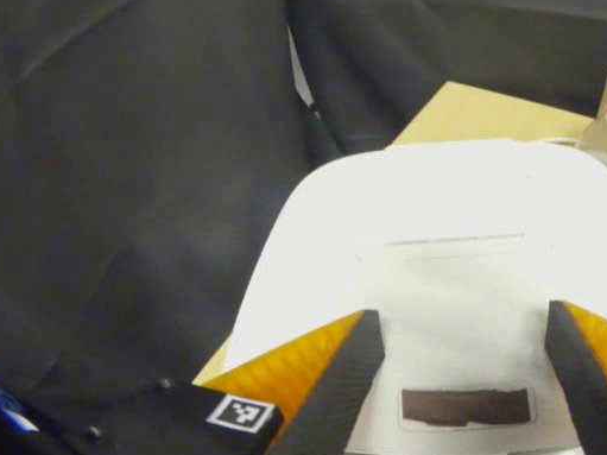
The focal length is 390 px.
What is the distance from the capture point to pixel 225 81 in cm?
71.0

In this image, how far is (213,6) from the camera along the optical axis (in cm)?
59.7

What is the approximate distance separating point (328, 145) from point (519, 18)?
64.8cm

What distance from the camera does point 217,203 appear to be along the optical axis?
0.851 m

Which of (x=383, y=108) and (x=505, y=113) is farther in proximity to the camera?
(x=383, y=108)

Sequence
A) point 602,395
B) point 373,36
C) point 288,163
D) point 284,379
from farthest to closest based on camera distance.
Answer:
1. point 288,163
2. point 373,36
3. point 284,379
4. point 602,395

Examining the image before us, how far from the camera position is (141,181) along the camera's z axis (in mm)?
708

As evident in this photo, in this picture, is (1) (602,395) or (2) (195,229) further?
(2) (195,229)

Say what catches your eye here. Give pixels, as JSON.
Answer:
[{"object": "white rice cooker", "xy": [460, 246]}, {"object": "dark panel", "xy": [465, 406]}]

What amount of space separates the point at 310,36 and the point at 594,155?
659 millimetres

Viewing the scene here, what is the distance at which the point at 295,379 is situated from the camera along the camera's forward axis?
0.115 m

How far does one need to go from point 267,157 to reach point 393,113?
12.29 inches

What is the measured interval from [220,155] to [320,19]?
37.9cm

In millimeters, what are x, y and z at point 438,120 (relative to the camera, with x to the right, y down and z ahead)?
(222, -203, 580)

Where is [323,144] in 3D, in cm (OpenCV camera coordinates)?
(5.0, -24.9, 100.0)

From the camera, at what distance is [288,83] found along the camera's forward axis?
0.796 meters

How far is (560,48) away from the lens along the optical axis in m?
0.423

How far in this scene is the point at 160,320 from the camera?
870 mm
